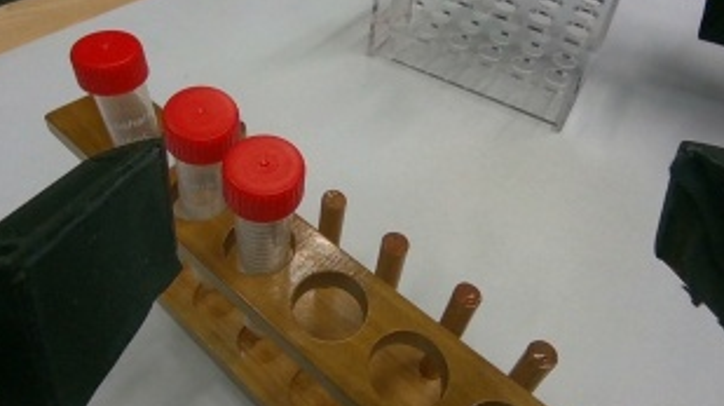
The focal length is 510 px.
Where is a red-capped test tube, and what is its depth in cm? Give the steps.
Pixel: (263, 160)
Opposite edges: (228, 205), (298, 205)
Size in pixels = 298 − 228 = 70 px
Actual size ≈ 1.8 cm
Distance = focal length × actual size / size in pixels = 510 × 1.8 / 70 = 13.1 cm
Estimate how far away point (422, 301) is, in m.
0.251
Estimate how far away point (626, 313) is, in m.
0.257
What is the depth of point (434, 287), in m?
0.258
